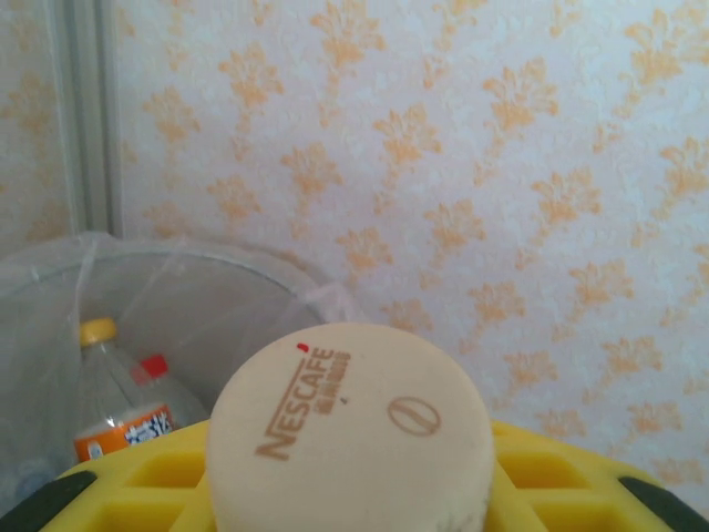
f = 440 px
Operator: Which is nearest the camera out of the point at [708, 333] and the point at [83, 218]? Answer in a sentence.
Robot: The point at [708, 333] is closer.
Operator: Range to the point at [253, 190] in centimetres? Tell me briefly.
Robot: Looks like 43.5 cm.
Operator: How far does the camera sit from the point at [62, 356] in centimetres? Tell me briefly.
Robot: 33.9 cm.
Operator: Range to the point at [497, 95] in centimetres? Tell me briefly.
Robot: Around 33.4 cm.
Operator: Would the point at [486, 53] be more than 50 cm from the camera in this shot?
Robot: Nope.
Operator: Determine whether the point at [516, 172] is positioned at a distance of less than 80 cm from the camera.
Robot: Yep.
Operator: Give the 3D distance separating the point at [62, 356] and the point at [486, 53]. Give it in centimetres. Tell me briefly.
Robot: Looks like 39.9 cm.
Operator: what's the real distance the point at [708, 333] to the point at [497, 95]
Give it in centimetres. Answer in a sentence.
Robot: My estimate is 29.5 cm.
